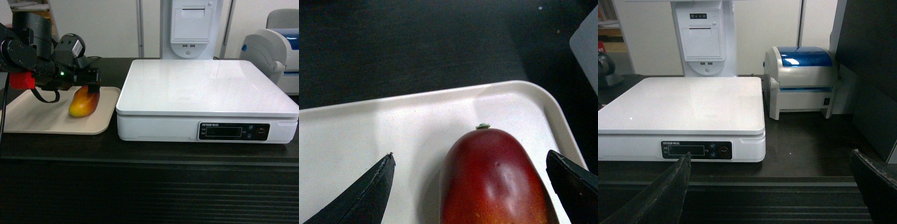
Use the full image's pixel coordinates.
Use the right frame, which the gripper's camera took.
Question: Say the depth of the blue-topped printer near [805, 77]. No need to be exact. Spell it out.
Answer: nineteen inches

Question: Work out whether the surface at [799, 118] or the surface at [873, 218] is the more distant one.
Answer: the surface at [799, 118]

Question: Is the surface at [624, 94] in front of the surface at [676, 209], as seen from the camera? Reply YES or NO.
Answer: NO

